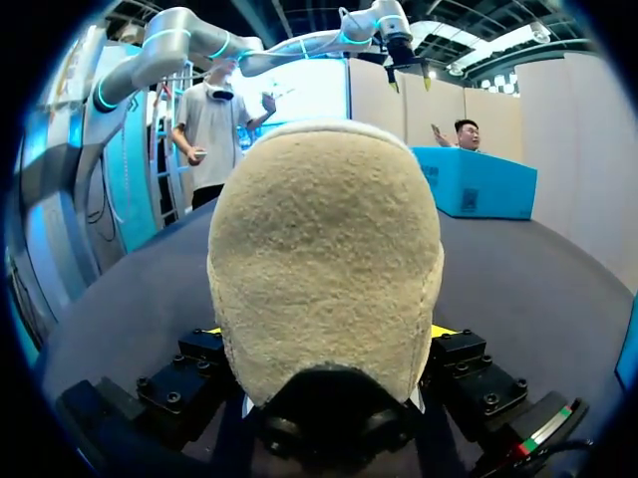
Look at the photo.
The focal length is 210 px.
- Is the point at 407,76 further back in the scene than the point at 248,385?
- Yes.
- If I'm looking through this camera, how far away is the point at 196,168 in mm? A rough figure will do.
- 859 millimetres.
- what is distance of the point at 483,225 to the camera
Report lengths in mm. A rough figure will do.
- 333 millimetres.
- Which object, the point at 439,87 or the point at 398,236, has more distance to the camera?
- The point at 439,87.
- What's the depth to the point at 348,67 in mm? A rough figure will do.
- 1438 millimetres.
